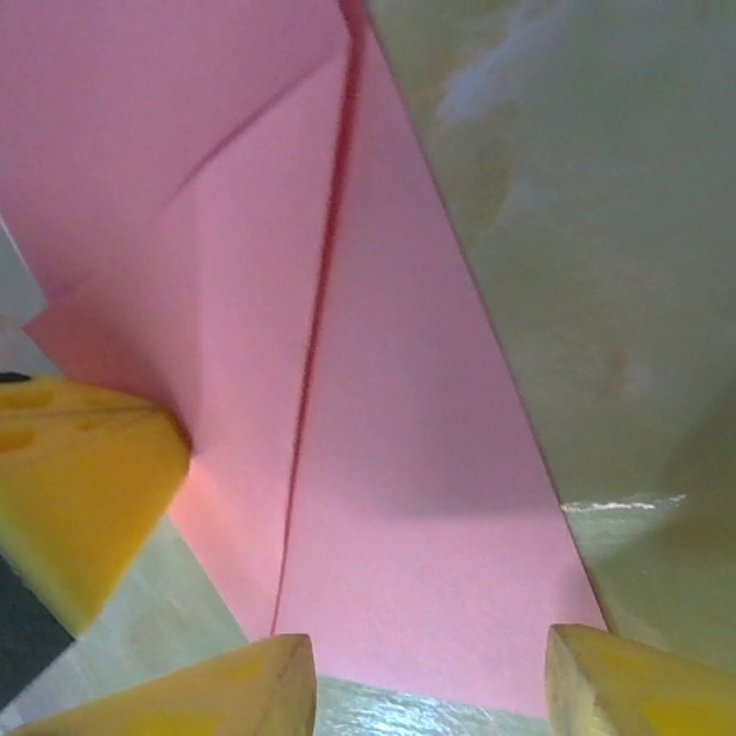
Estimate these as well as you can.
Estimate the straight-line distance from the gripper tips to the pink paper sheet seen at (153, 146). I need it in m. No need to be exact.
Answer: about 0.09 m
